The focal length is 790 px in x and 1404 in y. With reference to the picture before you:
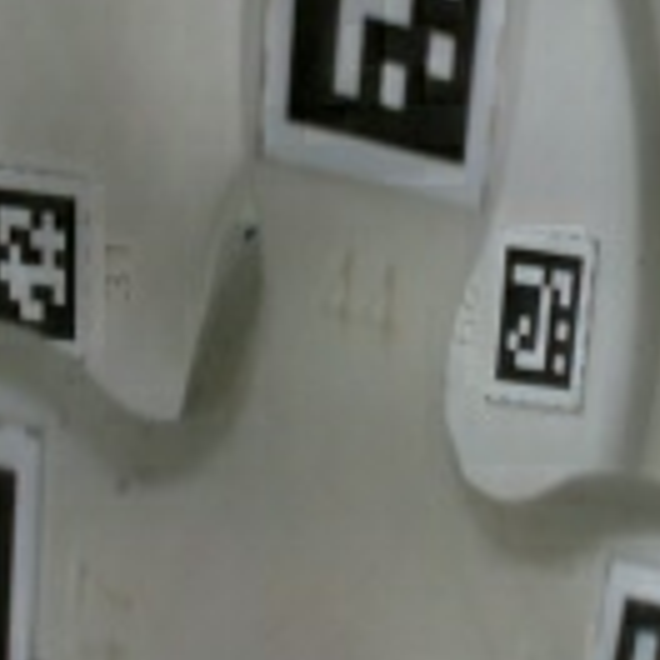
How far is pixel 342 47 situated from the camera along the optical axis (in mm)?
80

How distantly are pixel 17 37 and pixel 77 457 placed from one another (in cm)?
11.3

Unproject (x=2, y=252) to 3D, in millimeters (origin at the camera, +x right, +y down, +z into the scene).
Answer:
(-76, -10, 188)

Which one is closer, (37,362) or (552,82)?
(37,362)

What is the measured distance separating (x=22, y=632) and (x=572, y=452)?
15.3 cm

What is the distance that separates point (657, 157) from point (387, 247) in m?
0.133

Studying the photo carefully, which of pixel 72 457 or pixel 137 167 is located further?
pixel 137 167

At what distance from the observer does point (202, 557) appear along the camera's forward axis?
0.286ft

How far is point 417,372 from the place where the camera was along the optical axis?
8.6 cm

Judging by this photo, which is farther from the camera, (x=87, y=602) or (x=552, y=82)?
(x=552, y=82)

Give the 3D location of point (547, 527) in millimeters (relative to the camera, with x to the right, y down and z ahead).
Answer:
(26, 13, 92)

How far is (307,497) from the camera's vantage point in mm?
87

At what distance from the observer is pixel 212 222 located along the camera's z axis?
190mm

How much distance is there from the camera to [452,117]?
8.2cm

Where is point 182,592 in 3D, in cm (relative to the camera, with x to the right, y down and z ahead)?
(-1.6, 1.6, 8.7)

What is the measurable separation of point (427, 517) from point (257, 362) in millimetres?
22

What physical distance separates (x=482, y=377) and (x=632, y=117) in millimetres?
51

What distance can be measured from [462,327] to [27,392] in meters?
0.131

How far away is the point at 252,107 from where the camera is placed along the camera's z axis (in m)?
0.081

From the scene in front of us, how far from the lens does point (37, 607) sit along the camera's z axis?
0.285ft

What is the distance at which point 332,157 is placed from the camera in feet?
0.269
